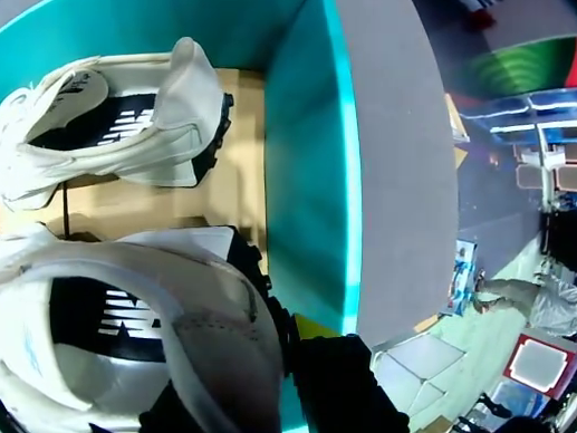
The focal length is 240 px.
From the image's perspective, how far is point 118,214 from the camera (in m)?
0.18

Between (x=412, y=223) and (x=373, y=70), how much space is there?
23.0 centimetres

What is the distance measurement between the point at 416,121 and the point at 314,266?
0.31 metres

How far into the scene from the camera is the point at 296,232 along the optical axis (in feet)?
0.53

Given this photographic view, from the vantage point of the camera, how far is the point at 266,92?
215 millimetres

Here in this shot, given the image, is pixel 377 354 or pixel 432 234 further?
pixel 377 354

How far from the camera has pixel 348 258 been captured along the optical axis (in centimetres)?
10.6

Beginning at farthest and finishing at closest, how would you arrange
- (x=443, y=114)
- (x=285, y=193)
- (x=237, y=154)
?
(x=443, y=114) → (x=237, y=154) → (x=285, y=193)

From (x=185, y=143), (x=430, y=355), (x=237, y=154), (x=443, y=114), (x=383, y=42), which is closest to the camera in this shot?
(x=185, y=143)

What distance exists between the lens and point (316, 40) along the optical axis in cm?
11.4

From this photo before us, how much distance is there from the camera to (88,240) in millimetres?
169

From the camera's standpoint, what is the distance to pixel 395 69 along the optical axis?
11.62 inches

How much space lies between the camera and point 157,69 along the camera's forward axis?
0.12 m

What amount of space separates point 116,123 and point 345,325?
209mm

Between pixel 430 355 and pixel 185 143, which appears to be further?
pixel 430 355

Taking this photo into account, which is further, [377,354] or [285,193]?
[377,354]

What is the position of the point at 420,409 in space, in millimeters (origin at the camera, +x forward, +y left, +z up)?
(784, -714, -1002)

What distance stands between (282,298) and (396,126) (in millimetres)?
274

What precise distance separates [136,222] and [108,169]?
3.23 inches

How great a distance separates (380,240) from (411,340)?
3.549 ft

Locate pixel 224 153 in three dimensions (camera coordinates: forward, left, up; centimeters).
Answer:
(21.3, 6.0, 6.0)

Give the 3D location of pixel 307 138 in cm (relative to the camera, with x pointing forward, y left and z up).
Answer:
(13.9, -1.2, 4.7)

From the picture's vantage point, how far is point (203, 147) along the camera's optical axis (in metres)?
0.15
